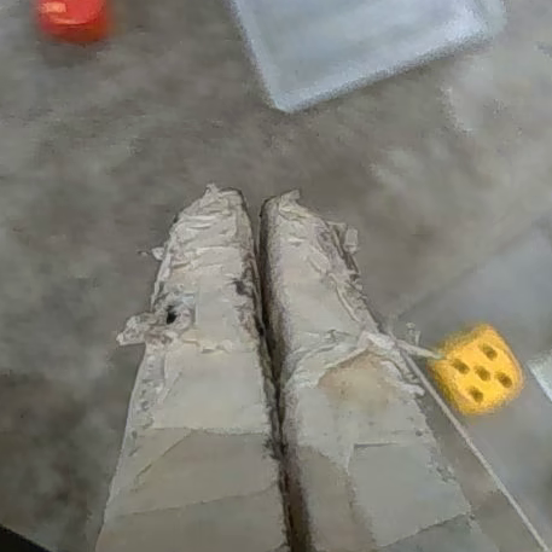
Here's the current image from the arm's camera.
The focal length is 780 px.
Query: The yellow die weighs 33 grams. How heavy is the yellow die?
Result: The yellow die weighs 33 grams.
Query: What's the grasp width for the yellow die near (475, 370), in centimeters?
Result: About 5.4 centimetres, judging by the image.
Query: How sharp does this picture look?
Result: Rather soft and grainy
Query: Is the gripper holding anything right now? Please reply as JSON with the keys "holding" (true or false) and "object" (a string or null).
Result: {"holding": false, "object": null}
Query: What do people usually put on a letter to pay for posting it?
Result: A postage stamp
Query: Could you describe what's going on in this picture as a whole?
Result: Two gripper fingers wrapped in worn, pale tape point out over a mottled grey surface. A yellow die with dark pips sits to the right, a red object is at the top left, and part of a pale, translucent container shows at the top.
